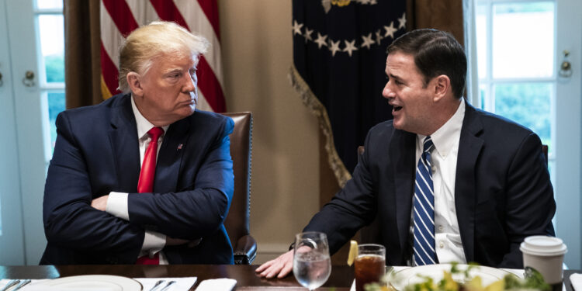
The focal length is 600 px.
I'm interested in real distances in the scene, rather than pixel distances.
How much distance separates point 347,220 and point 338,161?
1.21 m

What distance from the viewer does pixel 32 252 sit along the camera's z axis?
3771 millimetres

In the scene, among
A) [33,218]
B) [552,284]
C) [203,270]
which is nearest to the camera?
[552,284]

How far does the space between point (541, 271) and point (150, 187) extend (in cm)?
127

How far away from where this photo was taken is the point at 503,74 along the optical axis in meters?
3.33

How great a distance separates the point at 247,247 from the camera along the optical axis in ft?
6.60

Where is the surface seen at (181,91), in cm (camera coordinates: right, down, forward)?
(-37, -18, 202)

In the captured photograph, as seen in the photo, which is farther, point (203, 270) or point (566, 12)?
point (566, 12)

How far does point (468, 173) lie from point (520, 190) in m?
0.15

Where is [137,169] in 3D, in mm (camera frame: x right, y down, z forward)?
(-505, 79, 1963)

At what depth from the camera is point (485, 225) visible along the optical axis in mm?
1761

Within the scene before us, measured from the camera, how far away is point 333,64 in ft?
10.0

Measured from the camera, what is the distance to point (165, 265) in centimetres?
157

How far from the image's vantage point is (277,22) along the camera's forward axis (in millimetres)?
3369

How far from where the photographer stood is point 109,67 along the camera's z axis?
3131 millimetres

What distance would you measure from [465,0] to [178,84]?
1678 mm

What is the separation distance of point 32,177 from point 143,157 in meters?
2.05

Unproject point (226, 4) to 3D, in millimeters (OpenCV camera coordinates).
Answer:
(-368, -801, 3381)

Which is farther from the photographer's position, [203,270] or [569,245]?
[569,245]

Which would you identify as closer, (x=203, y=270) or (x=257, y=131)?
(x=203, y=270)

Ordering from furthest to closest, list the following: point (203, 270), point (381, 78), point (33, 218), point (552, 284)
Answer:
1. point (33, 218)
2. point (381, 78)
3. point (203, 270)
4. point (552, 284)

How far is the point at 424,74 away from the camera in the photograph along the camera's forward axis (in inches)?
73.2

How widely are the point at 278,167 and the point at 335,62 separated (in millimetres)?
768
